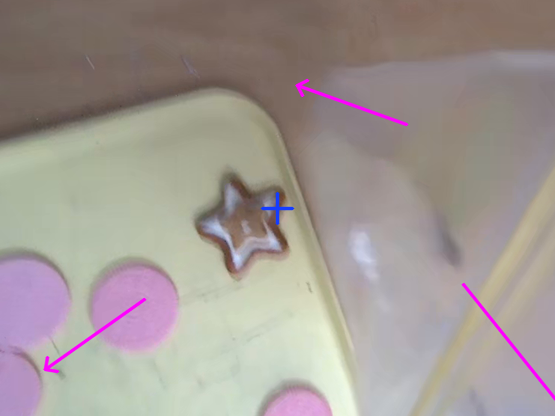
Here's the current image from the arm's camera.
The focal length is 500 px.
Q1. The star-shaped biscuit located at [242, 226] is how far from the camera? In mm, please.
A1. Approx. 296 millimeters

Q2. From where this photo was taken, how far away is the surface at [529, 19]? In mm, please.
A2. Approx. 349 millimeters

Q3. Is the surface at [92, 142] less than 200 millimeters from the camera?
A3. No

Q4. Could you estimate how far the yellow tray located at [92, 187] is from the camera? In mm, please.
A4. Approx. 290 millimeters

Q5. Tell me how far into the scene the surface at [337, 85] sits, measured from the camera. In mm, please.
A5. Approx. 320 millimeters

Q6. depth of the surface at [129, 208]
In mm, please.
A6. Approx. 291 millimeters

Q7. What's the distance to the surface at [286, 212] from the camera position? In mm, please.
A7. Approx. 302 millimeters

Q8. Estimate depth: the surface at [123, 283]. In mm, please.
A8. Approx. 284 millimeters

